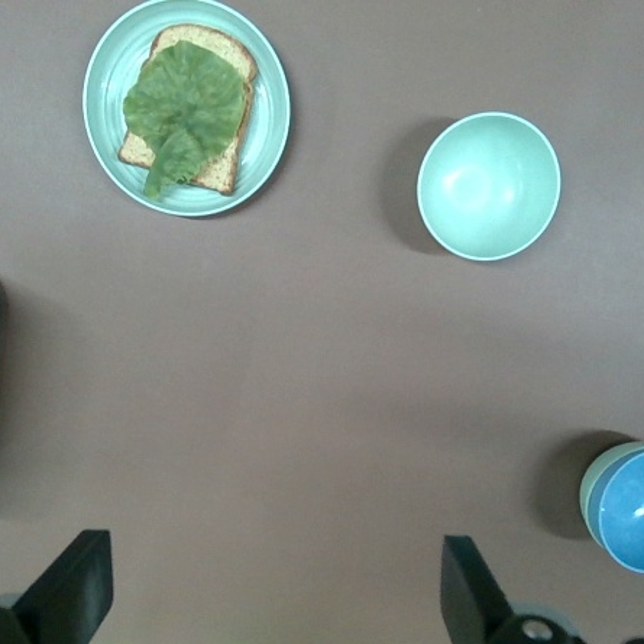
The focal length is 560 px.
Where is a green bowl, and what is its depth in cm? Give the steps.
Pixel: (489, 181)
Edges: (489, 113), (489, 259)
Size in the image = 259 − 113 = 146 px
True size ≈ 13.5 cm
Depth = focal length × true size ÷ size in the image = 560 × 13.5 ÷ 146 = 51.8 cm
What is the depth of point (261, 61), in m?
0.538
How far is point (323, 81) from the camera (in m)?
0.554
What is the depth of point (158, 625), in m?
0.689
